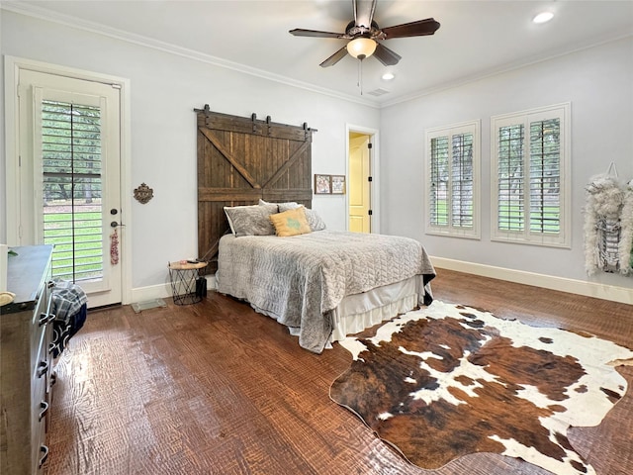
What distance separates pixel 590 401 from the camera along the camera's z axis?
1940mm

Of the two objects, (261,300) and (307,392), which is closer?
(307,392)

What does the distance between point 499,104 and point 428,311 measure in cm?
335

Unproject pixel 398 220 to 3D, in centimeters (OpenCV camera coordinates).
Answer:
(157, -33, 632)

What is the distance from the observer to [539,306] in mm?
3709

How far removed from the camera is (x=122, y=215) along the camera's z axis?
3.64 m

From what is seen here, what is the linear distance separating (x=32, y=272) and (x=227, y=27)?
3160 millimetres

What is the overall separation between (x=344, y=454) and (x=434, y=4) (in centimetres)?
374

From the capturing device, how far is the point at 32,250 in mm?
2070

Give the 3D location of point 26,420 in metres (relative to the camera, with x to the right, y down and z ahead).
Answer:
(-0.88, 0.56, 1.00)

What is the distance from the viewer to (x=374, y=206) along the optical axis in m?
6.50

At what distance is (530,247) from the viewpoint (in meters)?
4.56

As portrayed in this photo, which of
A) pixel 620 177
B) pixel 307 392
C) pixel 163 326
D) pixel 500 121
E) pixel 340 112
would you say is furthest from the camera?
pixel 340 112

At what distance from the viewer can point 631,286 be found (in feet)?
12.3

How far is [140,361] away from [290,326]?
3.86 feet

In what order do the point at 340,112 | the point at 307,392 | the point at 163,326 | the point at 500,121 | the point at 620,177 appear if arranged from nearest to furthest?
1. the point at 307,392
2. the point at 163,326
3. the point at 620,177
4. the point at 500,121
5. the point at 340,112

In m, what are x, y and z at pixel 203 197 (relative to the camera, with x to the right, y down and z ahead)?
(-1.47, -0.52, 4.24)

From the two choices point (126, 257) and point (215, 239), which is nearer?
point (126, 257)

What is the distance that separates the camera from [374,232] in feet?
21.3

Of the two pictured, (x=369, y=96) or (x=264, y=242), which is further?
(x=369, y=96)

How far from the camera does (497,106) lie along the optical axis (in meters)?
4.80

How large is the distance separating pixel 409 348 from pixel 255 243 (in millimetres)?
1853

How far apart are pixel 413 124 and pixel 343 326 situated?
4404 mm
